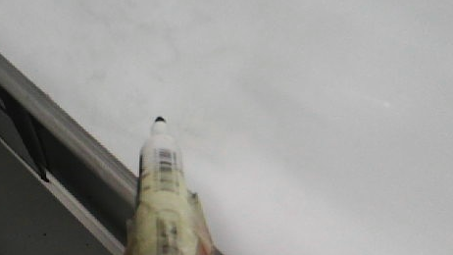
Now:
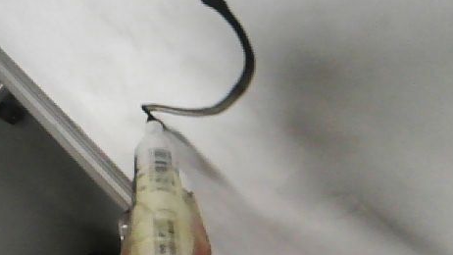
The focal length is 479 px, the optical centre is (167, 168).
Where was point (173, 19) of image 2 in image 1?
[152, 2]
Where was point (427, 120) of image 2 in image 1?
[262, 29]
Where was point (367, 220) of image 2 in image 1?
[239, 94]
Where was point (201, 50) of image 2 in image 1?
[164, 16]
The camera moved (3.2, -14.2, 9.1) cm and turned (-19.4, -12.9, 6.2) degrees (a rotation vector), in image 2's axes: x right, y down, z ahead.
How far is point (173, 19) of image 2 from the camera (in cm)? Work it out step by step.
Match in image 1: (152, 2)
Lens distortion: small
Corrected for the turn = (152, 2) rotated by (19.4, 12.9, -6.2) degrees = (238, -221)
Shift in y = -221 - 19 = -240 px
Pixels from centre = -221 - 168 = -389 px
Depth = (focal length · move down - pixels from centre · move ahead) / shift = (479 · (-14.2) - (-389) · 9.1) / (-240) = (-6801.8 - (-3539.9)) / (-240) = -3261.9 / (-240) = 13.6 cm
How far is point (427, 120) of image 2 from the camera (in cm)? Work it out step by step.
Match in image 1: (262, 29)
Lens distortion: small
Corrected for the turn = (262, 29) rotated by (19.4, 12.9, -6.2) degrees = (383, -217)
Shift in y = -217 - 120 = -337 px
Pixels from centre = -217 - 168 = -385 px
Depth = (focal length · move down - pixels from centre · move ahead) / shift = (479 · (-14.2) - (-385) · 9.1) / (-337) = (-6801.8 - (-3503.5)) / (-337) = -3298.3 / (-337) = 9.8 cm
